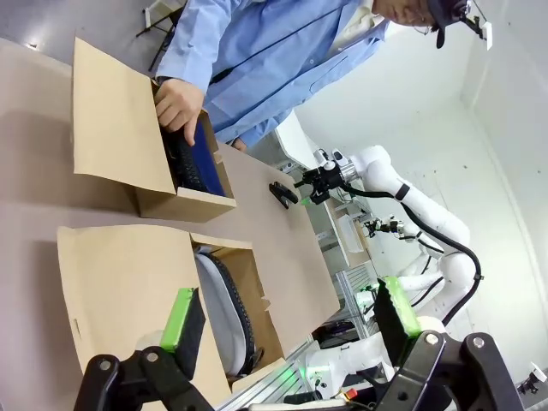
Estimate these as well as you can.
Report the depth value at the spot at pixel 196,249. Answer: The range from the camera to the spot at pixel 196,249 is 48.3 centimetres.
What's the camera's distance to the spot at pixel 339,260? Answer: The range from the camera to the spot at pixel 339,260 is 207.3 centimetres.
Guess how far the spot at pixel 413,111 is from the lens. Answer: Along the camera's viewing axis, the spot at pixel 413,111 is 338.3 centimetres out.
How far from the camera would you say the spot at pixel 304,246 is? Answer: Measured from the camera, the spot at pixel 304,246 is 111.1 centimetres away.
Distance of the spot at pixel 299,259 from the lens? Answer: The spot at pixel 299,259 is at a depth of 101.3 centimetres.
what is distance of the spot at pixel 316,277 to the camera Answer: In camera coordinates, the spot at pixel 316,277 has a depth of 108.1 centimetres.
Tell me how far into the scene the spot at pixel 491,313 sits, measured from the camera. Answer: The z-distance from the camera to the spot at pixel 491,313 is 254.4 centimetres.
